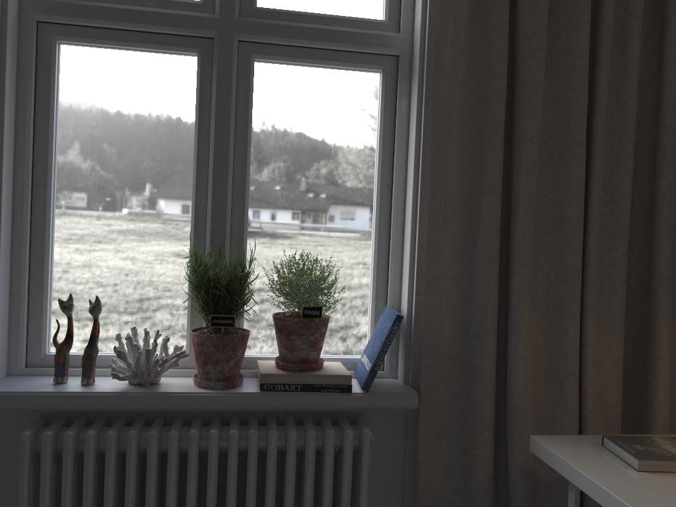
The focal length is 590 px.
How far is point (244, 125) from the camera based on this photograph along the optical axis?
163 cm

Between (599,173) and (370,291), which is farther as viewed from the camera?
(370,291)

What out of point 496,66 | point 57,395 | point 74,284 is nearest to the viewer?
point 57,395

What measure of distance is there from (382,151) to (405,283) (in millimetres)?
387

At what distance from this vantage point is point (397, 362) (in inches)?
66.4

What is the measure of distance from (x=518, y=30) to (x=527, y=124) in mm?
250

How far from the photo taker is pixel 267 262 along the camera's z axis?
5.49 ft

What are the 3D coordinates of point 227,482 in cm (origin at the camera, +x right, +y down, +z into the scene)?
(-27, 56, 142)

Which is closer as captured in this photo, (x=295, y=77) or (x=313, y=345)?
(x=313, y=345)

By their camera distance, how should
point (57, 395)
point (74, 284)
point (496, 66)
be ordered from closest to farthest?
point (57, 395)
point (496, 66)
point (74, 284)

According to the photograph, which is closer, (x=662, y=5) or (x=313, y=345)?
(x=313, y=345)

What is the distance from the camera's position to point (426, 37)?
159 centimetres

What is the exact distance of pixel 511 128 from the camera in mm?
1570

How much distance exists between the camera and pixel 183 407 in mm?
1443

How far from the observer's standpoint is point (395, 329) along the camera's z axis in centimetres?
151

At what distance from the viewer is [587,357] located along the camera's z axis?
1.53 meters

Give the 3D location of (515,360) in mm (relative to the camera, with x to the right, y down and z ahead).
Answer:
(449, 274, 1478)

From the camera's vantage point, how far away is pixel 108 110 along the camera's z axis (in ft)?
5.23

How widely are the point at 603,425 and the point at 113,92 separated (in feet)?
5.21

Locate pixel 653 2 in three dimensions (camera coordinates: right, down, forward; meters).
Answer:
(0.88, -0.69, 1.63)

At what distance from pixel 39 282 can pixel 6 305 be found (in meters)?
0.10

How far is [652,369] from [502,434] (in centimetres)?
43

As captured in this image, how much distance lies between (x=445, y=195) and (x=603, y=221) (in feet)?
1.46
